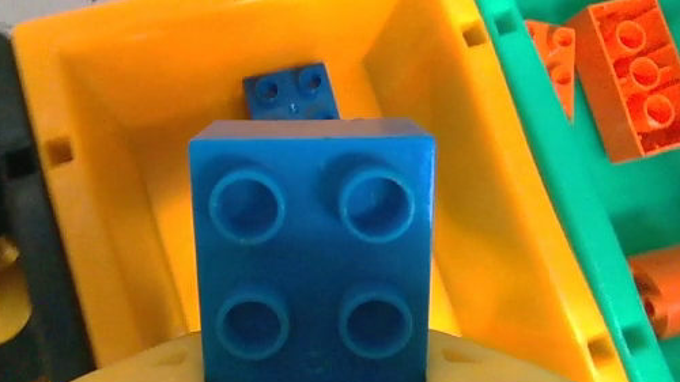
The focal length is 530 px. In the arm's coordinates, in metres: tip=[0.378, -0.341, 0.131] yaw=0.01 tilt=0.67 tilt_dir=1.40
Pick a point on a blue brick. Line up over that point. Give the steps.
Blue brick: at (312, 272)
Going straight down, the gripper lands at: (313, 357)
Error right in the image ≈ -0.004 m
Error up in the image ≈ 0.015 m
Image right, in the arm's axes = (cos(yaw), sin(yaw)) = (cos(0.01), sin(0.01)) = (1.000, 0.010)
Image up, in the arm's axes = (-sin(yaw), cos(yaw)) = (-0.010, 1.000)
Move = error right × image right + error up × image up = -0.004 × (1.000, 0.010) + 0.015 × (-0.010, 1.000) = (-0.004, 0.015) m
Target = tip + move = (0.378, -0.341) + (-0.004, 0.015) = (0.374, -0.326) m
Distance to move = √((-0.004)² + 0.015²) = 0.016 m
Lined up already (within 0.02 m)? 0.016 < 0.02, so yes
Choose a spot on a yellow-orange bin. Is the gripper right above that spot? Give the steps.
Yellow-orange bin: at (123, 95)
Going straight down, the gripper lands at: (313, 357)
Error right in the image ≈ -0.050 m
Error up in the image ≈ 0.072 m
Image right, in the arm's axes = (cos(yaw), sin(yaw)) = (cos(0.01), sin(0.01)) = (1.000, 0.010)
Image up, in the arm's axes = (-sin(yaw), cos(yaw)) = (-0.010, 1.000)
Move = error right × image right + error up × image up = -0.050 × (1.000, 0.010) + 0.072 × (-0.010, 1.000) = (-0.051, 0.071) m
Target = tip + move = (0.378, -0.341) + (-0.051, 0.071) = (0.327, -0.270) m
Distance to move = √((-0.051)² + 0.071²) = 0.087 m
Lined up (within 0.02 m)? 0.087 ≥ 0.02, so no
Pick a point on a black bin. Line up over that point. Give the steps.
Black bin: at (0, 163)
Going straight down, the gripper lands at: (313, 357)
Error right in the image ≈ -0.070 m
Error up in the image ≈ 0.042 m
Image right, in the arm's axes = (cos(yaw), sin(yaw)) = (cos(0.01), sin(0.01)) = (1.000, 0.010)
Image up, in the arm's axes = (-sin(yaw), cos(yaw)) = (-0.010, 1.000)
Move = error right × image right + error up × image up = -0.070 × (1.000, 0.010) + 0.042 × (-0.010, 1.000) = (-0.070, 0.041) m
Target = tip + move = (0.378, -0.341) + (-0.070, 0.041) = (0.308, -0.300) m
Distance to move = √((-0.070)² + 0.041²) = 0.081 m
Lined up already (within 0.02 m)? 0.081 ≥ 0.02, so no
